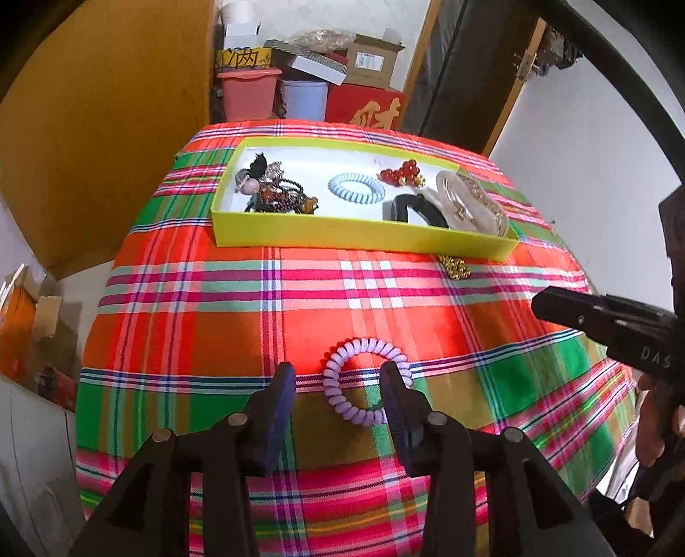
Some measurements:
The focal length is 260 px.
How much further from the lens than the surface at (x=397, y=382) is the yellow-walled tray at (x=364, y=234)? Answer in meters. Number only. 0.090
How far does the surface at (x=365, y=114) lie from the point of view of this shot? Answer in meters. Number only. 0.989
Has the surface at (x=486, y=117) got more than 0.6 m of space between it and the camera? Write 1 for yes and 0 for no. 1
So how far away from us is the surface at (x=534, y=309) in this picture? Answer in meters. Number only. 0.138
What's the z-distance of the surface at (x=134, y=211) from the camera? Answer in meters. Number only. 0.607
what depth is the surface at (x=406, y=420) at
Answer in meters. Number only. 0.079
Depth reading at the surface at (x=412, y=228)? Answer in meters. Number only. 0.190
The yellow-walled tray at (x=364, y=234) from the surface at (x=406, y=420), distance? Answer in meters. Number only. 0.143
